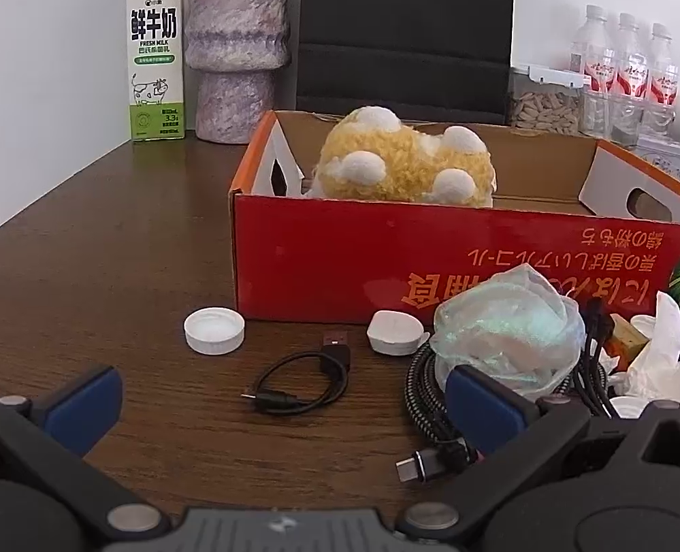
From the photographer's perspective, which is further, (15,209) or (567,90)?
(15,209)

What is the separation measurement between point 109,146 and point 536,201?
612 millimetres

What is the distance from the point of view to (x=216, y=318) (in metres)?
0.251

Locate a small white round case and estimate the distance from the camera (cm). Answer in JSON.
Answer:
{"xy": [395, 331], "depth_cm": 24.7}

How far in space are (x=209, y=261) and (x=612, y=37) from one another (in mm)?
639

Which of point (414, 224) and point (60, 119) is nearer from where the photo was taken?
point (414, 224)

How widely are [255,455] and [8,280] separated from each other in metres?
0.216

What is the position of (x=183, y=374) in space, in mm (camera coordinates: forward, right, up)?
(225, -72, -46)

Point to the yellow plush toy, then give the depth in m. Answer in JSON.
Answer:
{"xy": [408, 159], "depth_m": 0.270}

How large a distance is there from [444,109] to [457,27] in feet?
0.327

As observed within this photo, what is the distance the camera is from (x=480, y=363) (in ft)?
0.603

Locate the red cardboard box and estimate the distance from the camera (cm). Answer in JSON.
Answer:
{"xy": [356, 257], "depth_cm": 24.7}

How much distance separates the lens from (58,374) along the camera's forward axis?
21.2 cm

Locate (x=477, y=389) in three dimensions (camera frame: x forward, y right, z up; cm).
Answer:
(12.2, 3.5, -2.8)

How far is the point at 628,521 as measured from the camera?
0.056 metres

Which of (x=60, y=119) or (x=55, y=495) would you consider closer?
(x=55, y=495)

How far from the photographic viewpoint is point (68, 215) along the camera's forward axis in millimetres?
383

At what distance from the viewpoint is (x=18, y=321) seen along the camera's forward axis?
0.802 ft

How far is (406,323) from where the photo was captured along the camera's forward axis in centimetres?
25.4

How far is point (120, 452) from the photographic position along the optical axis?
0.178m
